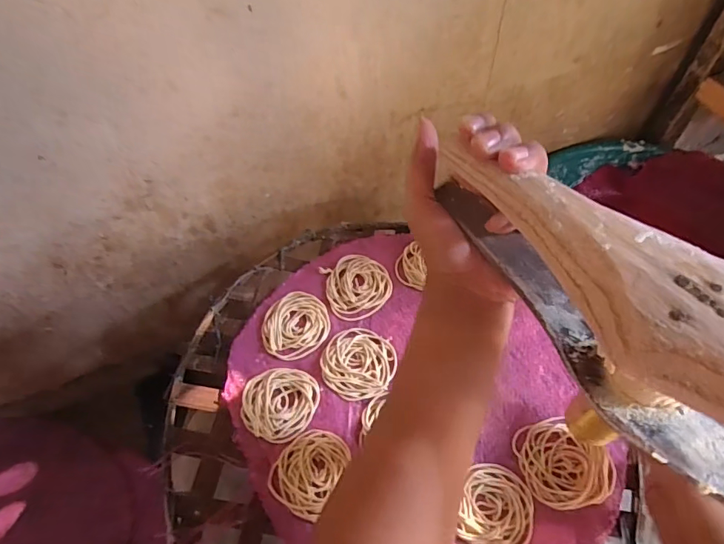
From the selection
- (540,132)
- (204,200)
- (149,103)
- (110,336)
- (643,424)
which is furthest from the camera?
(540,132)

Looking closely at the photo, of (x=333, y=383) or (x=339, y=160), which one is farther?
(x=339, y=160)

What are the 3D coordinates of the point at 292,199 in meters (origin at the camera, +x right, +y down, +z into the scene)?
(-0.090, -0.094, 0.598)

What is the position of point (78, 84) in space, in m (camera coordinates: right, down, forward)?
(-0.241, -0.160, 0.392)

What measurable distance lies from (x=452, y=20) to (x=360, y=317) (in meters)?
0.345

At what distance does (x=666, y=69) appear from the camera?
2.402 feet

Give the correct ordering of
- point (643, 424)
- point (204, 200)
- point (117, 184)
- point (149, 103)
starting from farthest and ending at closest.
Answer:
point (204, 200), point (117, 184), point (149, 103), point (643, 424)

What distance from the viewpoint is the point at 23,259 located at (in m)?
0.494

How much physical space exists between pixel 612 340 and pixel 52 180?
1.592ft

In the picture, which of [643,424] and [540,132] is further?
[540,132]

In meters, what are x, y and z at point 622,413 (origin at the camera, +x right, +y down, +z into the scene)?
(0.130, 0.070, 0.229)

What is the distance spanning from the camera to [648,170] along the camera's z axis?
770mm

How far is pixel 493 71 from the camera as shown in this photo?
590mm

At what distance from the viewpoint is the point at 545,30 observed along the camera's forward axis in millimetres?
574

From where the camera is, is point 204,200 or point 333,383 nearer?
point 333,383

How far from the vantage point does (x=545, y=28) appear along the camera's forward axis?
22.53 inches

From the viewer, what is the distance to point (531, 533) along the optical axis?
359 millimetres

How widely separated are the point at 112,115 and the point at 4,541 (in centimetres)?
58.5

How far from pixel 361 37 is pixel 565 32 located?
0.958ft

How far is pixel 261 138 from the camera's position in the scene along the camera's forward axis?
0.515 m

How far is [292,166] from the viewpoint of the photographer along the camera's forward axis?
55.8 cm

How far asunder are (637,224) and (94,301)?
1.939 feet

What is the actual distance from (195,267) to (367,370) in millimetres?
297
